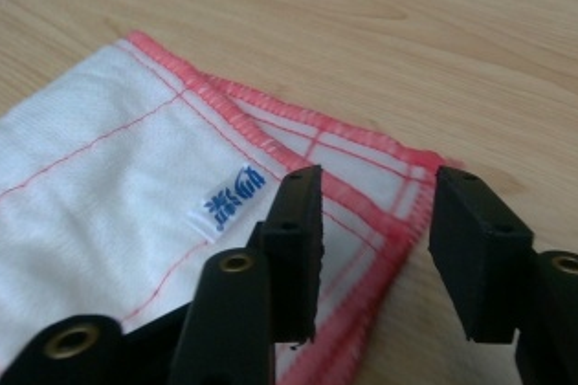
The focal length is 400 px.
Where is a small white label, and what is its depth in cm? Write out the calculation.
Position in the image: (219, 209)
Edges: (199, 229), (257, 171)
Apparent size = √((257 - 199)² + (229 - 171)²) = 82 px
Actual size ≈ 2.5 cm
Distance = focal length · actual size / apparent size = 400 · 2.5 / 82 = 12.2 cm
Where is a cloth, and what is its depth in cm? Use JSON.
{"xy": [83, 175], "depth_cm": 12.9}
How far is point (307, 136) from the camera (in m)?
0.14
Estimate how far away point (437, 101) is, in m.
0.15
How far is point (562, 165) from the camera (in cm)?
13.3
